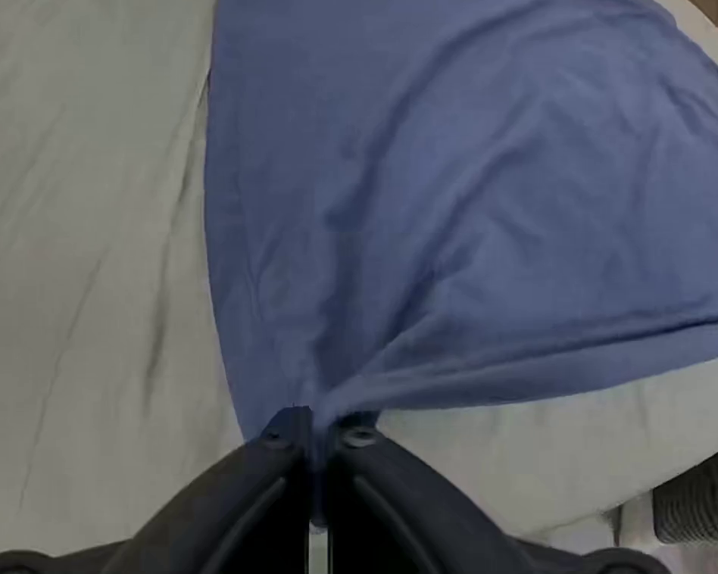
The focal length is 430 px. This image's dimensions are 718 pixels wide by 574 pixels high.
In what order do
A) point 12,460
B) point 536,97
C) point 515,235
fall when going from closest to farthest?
point 12,460 < point 515,235 < point 536,97

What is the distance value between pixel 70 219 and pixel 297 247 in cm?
14.0

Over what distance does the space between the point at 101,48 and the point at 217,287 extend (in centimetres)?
24.7

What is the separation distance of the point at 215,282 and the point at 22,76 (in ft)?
0.877

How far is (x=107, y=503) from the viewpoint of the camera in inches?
6.35

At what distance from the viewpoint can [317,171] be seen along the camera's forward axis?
0.247 metres

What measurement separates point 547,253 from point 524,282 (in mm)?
30

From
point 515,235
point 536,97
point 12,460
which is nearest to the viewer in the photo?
point 12,460

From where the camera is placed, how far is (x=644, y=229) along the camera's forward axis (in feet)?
0.884

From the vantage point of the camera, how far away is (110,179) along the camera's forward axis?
0.229 meters

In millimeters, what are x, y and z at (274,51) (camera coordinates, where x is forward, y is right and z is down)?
(289, -62, -178)

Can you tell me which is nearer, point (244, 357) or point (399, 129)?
point (244, 357)

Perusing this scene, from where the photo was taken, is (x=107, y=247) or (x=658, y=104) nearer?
(x=107, y=247)

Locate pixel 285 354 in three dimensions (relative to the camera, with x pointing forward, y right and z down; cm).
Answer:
(19.9, -3.4, 3.2)

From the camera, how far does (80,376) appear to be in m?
0.183

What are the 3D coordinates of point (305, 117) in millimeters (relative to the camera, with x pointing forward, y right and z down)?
(264, -34, -110)

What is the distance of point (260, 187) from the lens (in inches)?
9.36

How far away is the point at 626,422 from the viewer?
214mm

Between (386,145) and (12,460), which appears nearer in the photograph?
(12,460)

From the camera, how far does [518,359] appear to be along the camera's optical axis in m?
0.215

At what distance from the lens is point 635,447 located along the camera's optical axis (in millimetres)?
208

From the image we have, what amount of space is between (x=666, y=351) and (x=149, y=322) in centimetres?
30.5

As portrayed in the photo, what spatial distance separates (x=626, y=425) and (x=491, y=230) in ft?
0.463
